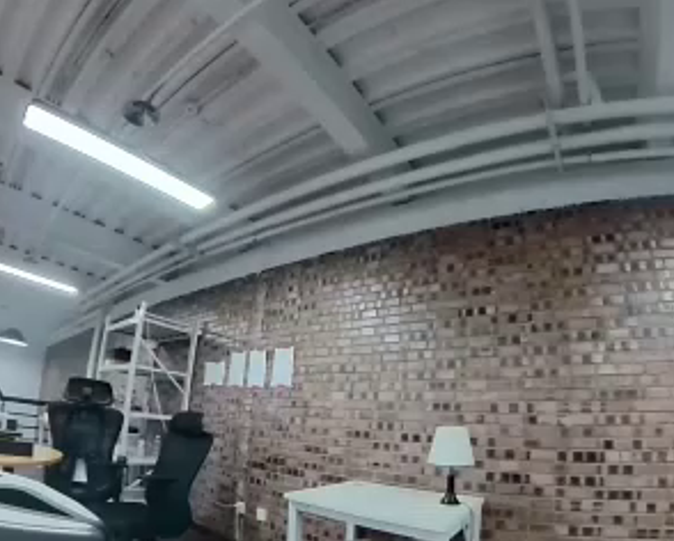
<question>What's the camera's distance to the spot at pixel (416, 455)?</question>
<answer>about 161 centimetres</answer>
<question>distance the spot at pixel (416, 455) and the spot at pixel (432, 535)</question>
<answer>about 72 centimetres</answer>
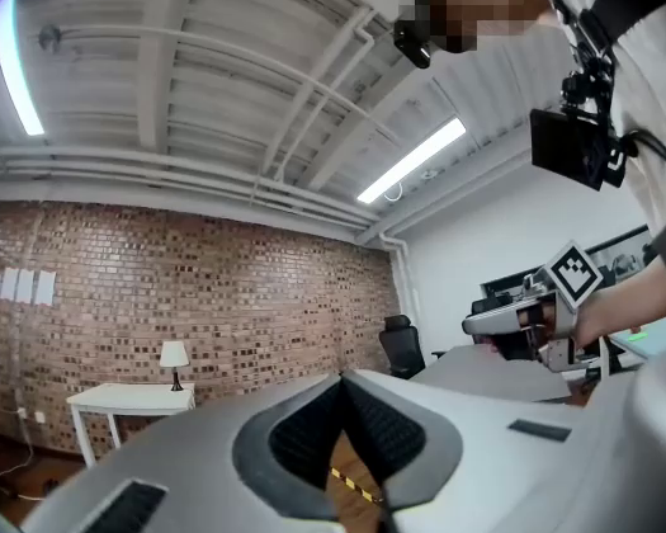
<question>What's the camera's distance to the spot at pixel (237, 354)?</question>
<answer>about 150 centimetres</answer>
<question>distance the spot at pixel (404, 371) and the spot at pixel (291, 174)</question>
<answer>about 238 centimetres</answer>
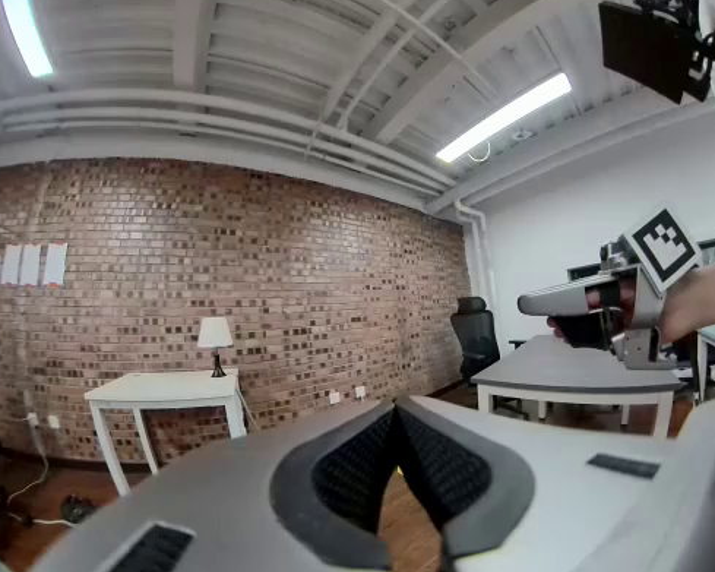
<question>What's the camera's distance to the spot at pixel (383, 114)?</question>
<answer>about 162 centimetres</answer>
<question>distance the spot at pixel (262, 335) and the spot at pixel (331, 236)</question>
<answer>about 102 centimetres</answer>
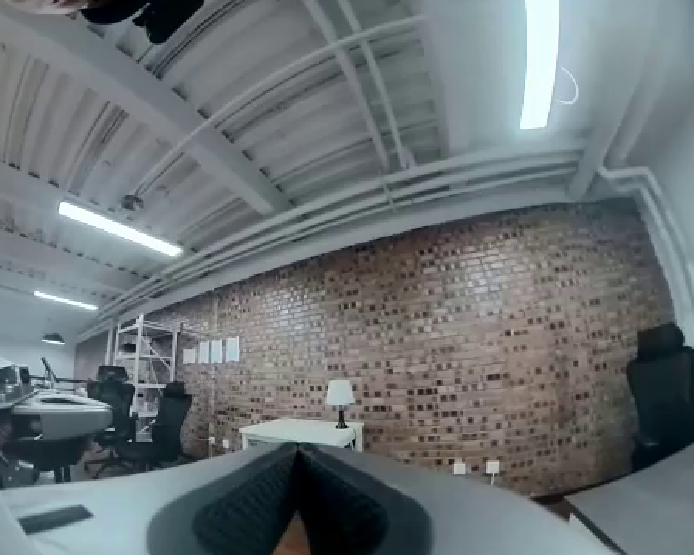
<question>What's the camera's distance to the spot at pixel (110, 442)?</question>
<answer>about 112 centimetres</answer>
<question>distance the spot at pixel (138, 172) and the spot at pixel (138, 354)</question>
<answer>about 211 centimetres</answer>
